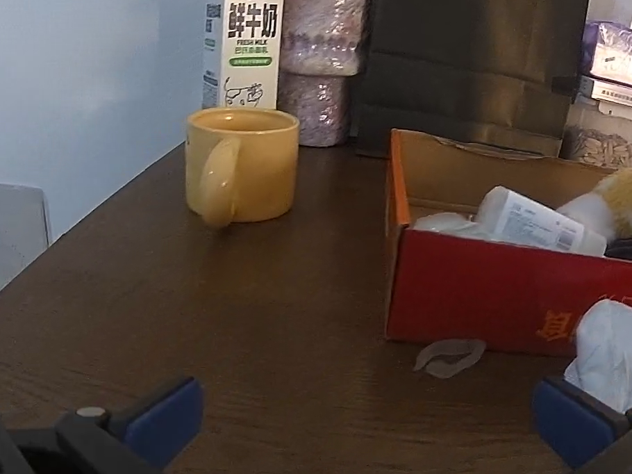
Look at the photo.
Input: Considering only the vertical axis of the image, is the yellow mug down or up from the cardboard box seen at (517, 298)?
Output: up
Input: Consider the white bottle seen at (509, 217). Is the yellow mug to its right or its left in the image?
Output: left
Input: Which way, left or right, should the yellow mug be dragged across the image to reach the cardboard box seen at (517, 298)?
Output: right
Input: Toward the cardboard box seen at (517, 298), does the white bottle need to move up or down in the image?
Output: down
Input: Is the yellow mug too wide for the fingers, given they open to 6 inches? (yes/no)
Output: No
